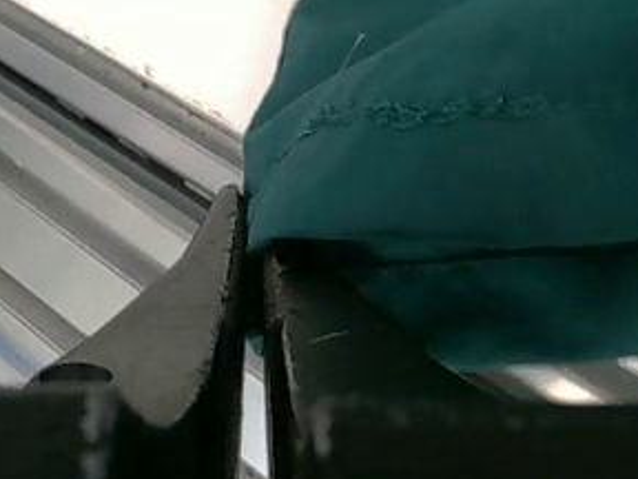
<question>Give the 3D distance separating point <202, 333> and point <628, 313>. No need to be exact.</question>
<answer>I get 116 mm.</answer>
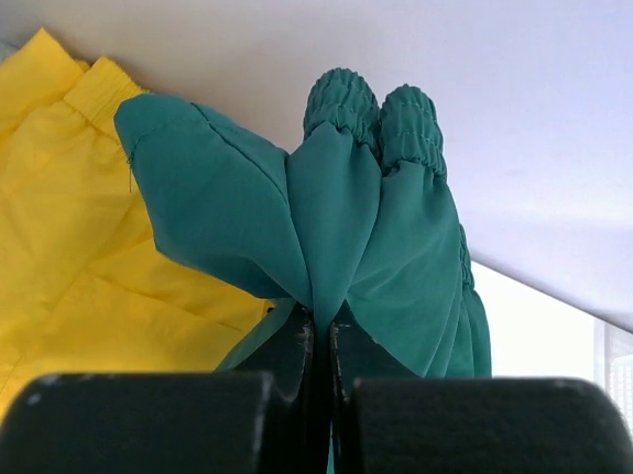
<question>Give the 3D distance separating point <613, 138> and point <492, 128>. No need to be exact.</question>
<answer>I get 83 mm.</answer>
